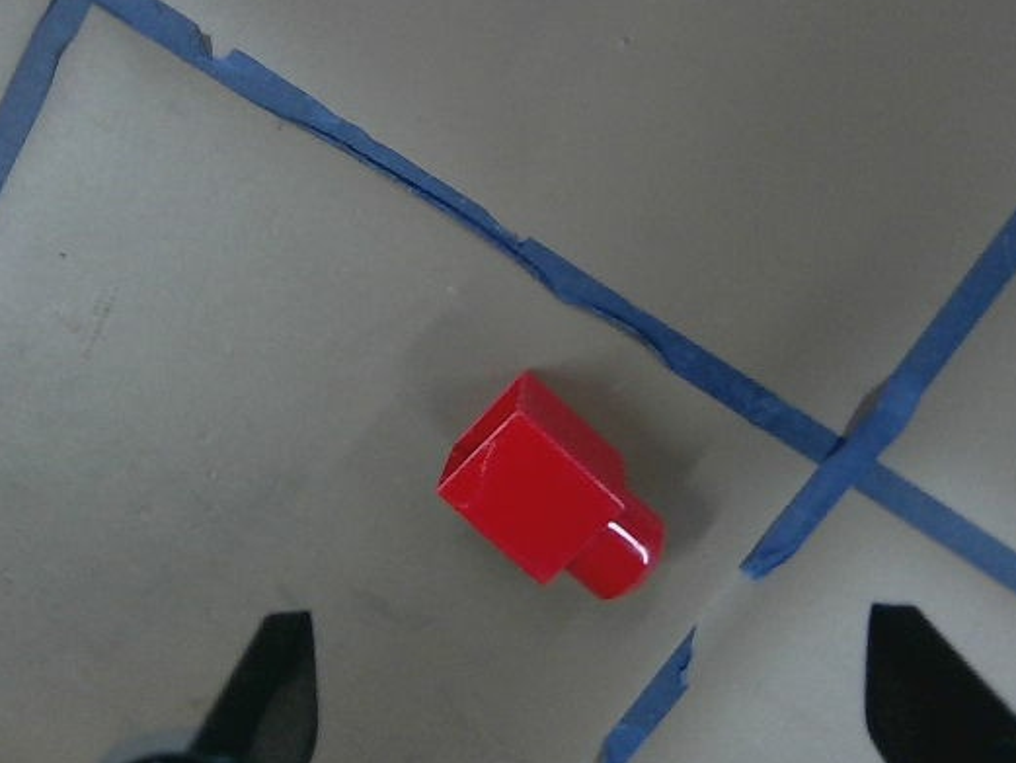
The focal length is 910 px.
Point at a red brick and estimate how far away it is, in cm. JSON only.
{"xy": [550, 486], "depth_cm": 21.7}
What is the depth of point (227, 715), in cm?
11.5
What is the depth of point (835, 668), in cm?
25.6
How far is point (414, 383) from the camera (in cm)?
24.5
